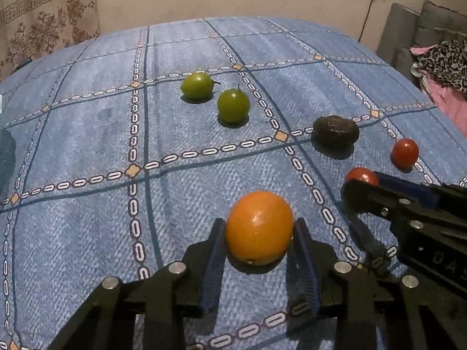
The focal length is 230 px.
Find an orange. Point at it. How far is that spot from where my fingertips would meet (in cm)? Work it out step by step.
Where the fingertips would meet: pixel (258, 228), depth ≈ 13.1 cm
Orange: pixel (259, 226), depth ≈ 10.9 cm
Ahead = object depth − fingertip depth = 10.9 − 13.1 = -2.2 cm
Right of the fingertips ≈ 0.1 cm
Down from the fingertips ≈ -0.6 cm
Total distance = √(ahead² + right² + down²) = √((-2.2)² + 0.1² + (-0.6)²) = 2.3 cm
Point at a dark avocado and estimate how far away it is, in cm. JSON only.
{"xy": [335, 131], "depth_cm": 17.6}
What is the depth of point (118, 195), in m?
0.137
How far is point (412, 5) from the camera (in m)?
1.017
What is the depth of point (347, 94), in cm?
25.3
